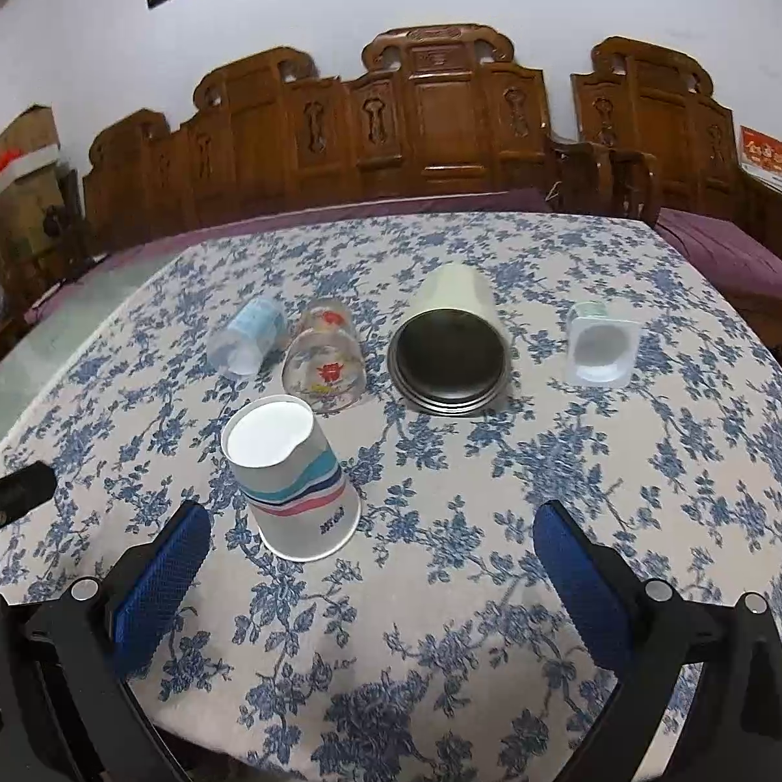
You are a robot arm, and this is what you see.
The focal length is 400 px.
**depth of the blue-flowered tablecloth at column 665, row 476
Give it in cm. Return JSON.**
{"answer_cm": 22.7}

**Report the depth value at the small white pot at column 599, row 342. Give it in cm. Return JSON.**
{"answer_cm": 28.7}

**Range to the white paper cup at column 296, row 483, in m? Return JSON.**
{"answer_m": 0.198}

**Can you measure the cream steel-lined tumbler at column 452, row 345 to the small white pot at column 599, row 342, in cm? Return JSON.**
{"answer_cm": 12.3}

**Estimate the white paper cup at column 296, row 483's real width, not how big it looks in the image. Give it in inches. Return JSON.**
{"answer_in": 2.2}

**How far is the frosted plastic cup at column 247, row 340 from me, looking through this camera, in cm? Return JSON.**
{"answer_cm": 36.4}

